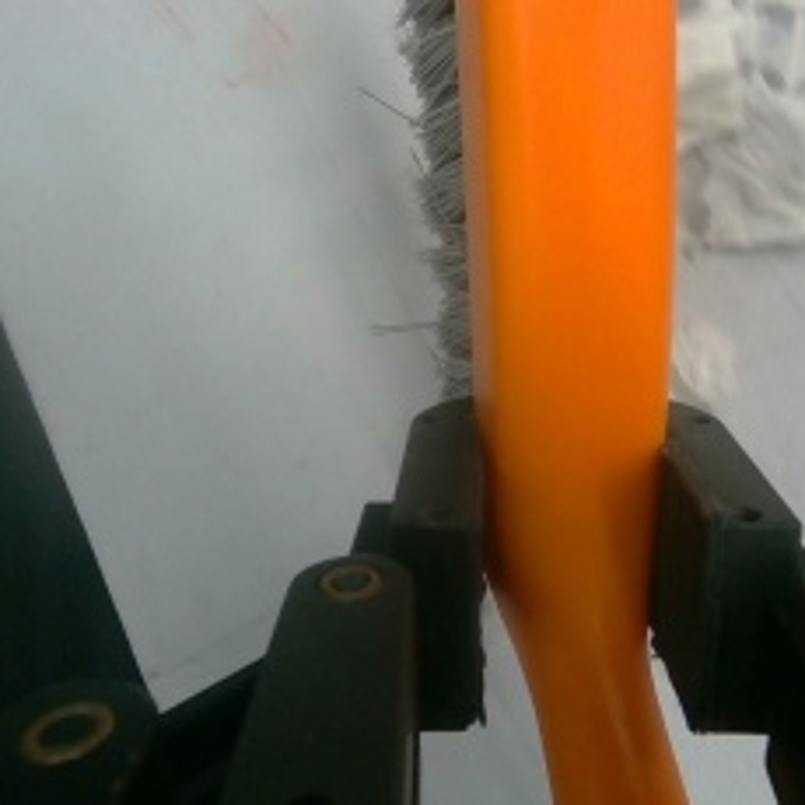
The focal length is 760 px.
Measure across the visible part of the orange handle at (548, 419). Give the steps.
Actual size ≈ 2.2 cm
Opposite edges: (479, 421), (661, 417)
Size in pixels = sqrt((661 - 479)^2 + (421 - 417)^2) = 182 px
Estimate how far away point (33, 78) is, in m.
0.24
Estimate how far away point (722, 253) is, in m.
0.20
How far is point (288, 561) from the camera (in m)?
0.20
